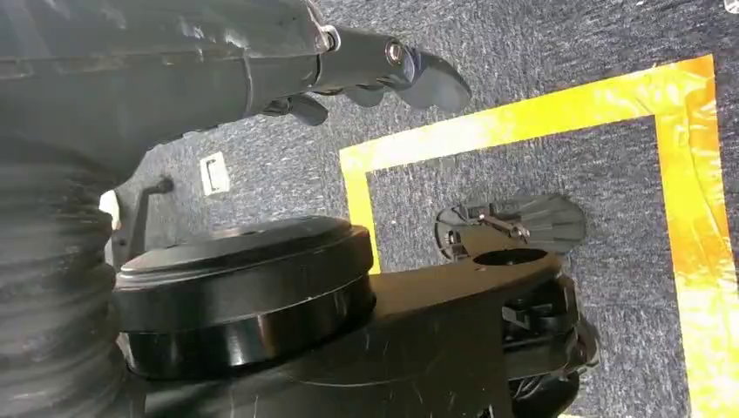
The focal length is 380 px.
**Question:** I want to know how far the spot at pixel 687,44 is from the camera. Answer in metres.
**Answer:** It's roughly 0.454 m from the lens.

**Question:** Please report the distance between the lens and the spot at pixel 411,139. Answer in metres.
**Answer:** The spot at pixel 411,139 sits about 0.689 m away.

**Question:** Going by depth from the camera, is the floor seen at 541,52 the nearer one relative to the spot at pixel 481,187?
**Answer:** yes

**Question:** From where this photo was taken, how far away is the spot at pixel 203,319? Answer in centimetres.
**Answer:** It's roughly 12.4 cm from the lens.

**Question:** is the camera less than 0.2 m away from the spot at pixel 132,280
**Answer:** yes

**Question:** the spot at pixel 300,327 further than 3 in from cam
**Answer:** yes

